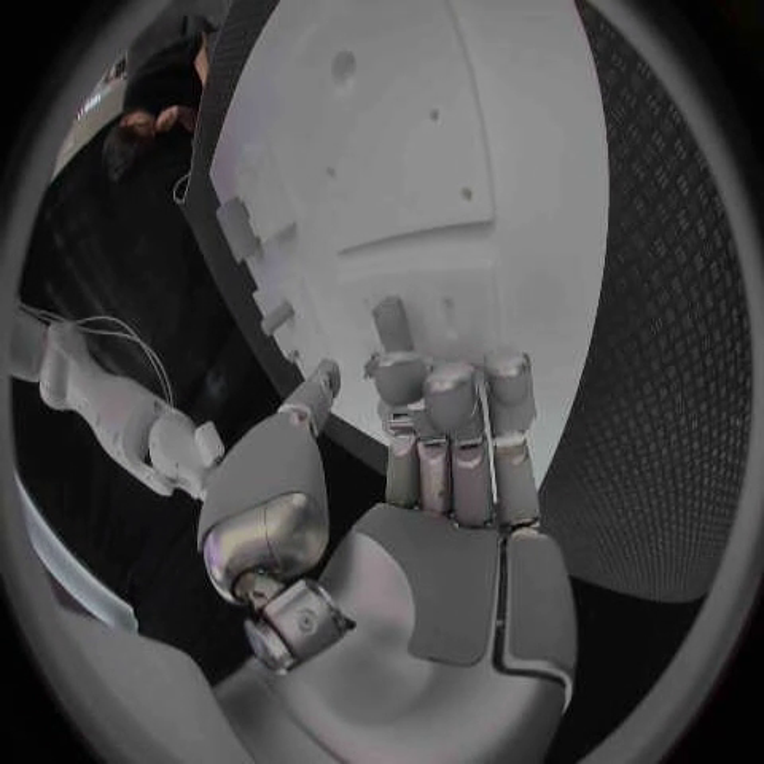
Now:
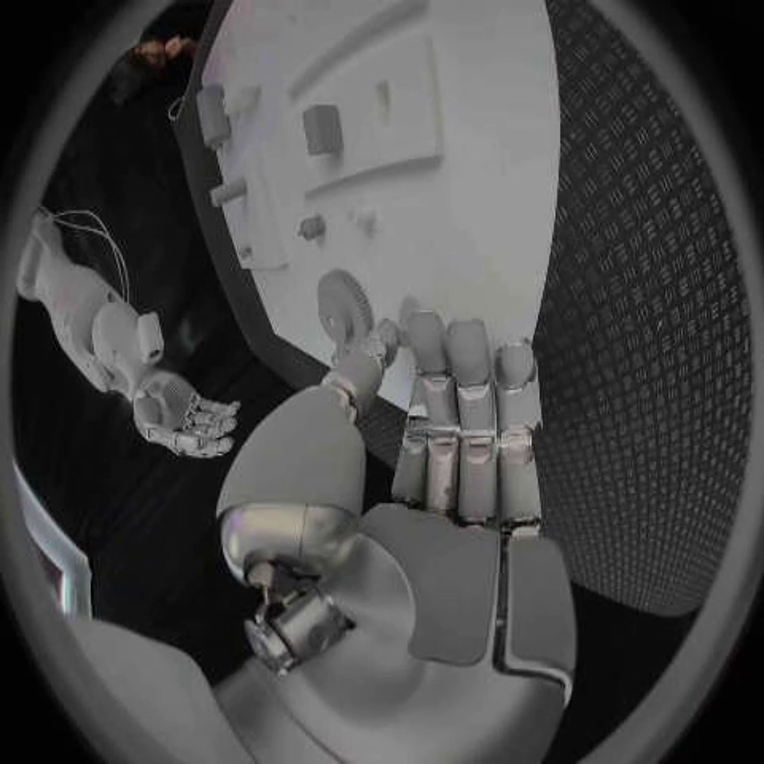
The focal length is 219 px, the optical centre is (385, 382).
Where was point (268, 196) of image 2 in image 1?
[317, 321]
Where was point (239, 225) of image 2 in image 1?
[282, 330]
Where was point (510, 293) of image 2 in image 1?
[539, 435]
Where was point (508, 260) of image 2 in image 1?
[539, 418]
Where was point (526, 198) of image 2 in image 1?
[556, 388]
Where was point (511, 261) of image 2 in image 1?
[541, 419]
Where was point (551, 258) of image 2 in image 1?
[569, 419]
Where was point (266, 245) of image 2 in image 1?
[317, 356]
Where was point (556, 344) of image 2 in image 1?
[569, 460]
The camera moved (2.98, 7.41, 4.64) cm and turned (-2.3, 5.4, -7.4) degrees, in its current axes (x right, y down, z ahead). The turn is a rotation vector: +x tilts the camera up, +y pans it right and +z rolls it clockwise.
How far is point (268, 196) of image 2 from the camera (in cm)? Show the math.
Same point in image 1: (317, 321)
Lens distortion: too large to triangulate
Depth by eye ≈ 16.4 cm
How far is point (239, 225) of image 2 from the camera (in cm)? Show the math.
Same point in image 1: (282, 330)
Lens distortion: too large to triangulate
Depth by eye ≈ 21.6 cm
